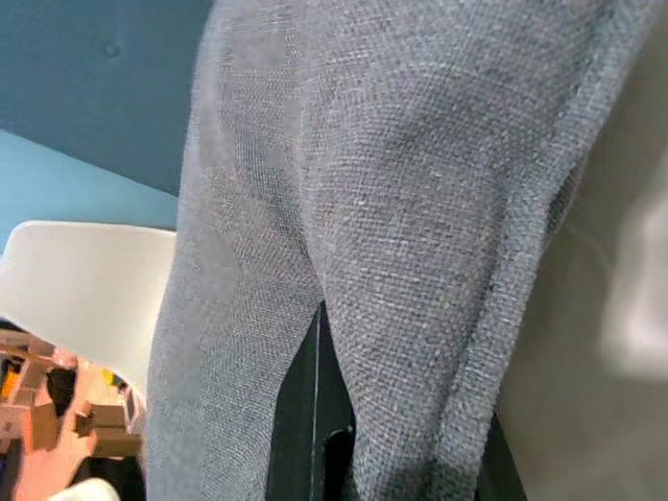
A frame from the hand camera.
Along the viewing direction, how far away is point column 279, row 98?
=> 4.7 inches
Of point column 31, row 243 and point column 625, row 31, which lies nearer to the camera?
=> Point column 625, row 31
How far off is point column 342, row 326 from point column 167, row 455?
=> 3.5 inches
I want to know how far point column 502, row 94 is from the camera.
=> 2.5 inches
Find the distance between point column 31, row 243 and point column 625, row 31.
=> 39.4 inches
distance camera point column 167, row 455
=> 4.9 inches
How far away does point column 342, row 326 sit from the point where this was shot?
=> 2.8 inches
